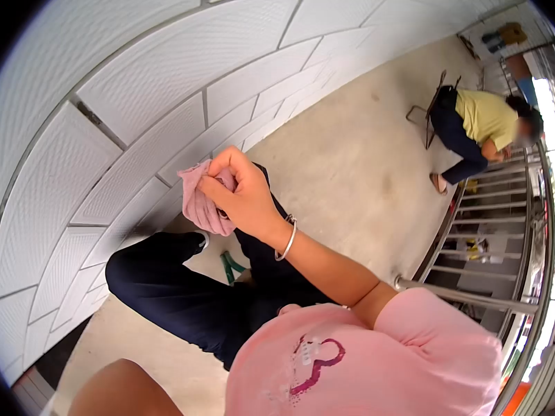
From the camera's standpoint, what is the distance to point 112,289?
327mm

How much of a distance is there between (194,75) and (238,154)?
12.5 centimetres

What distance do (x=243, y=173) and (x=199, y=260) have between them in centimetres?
67.8

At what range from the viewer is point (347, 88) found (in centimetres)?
107.4

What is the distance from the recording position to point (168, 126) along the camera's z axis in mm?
276

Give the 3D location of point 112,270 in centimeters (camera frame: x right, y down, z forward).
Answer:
(-36.6, 12.7, 35.1)

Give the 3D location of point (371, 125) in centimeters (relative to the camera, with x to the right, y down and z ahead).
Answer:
(53.8, -48.9, 109.4)

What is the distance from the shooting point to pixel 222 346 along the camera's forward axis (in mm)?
416

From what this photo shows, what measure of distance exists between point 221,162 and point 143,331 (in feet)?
2.882

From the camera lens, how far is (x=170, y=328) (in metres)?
0.382

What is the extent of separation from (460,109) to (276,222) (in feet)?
4.227

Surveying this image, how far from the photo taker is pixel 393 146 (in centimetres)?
114.5

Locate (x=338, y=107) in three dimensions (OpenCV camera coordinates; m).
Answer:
(0.325, -0.556, 1.048)

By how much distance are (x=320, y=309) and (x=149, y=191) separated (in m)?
0.424

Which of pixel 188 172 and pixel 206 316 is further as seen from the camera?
pixel 206 316

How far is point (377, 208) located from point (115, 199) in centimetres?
111.8

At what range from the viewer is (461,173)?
101.5 centimetres

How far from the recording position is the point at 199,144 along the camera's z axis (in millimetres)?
431

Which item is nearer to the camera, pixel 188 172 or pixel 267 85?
pixel 188 172

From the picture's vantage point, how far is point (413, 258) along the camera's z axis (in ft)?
3.712
